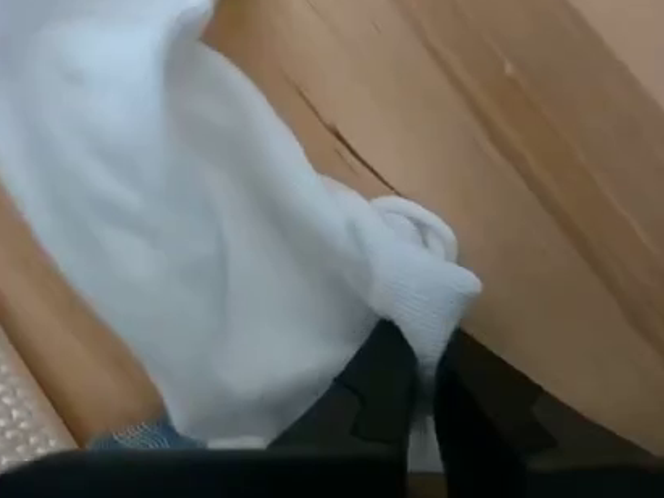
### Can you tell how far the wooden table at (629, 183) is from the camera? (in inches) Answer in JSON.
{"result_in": 3.4}

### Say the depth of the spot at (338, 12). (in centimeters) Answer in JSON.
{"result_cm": 9.3}

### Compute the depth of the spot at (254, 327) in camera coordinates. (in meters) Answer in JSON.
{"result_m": 0.107}

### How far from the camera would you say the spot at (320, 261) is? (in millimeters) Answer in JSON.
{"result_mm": 104}

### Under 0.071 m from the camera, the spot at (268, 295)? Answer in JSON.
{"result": false}

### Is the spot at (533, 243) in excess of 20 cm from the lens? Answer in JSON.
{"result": false}

